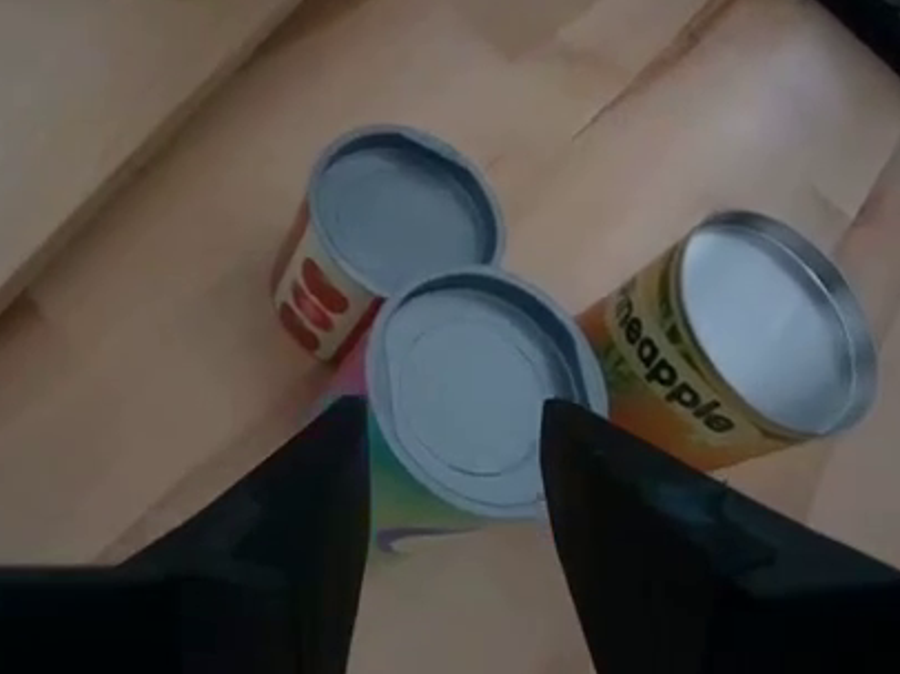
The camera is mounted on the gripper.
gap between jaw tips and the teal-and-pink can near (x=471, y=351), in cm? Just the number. 7.3
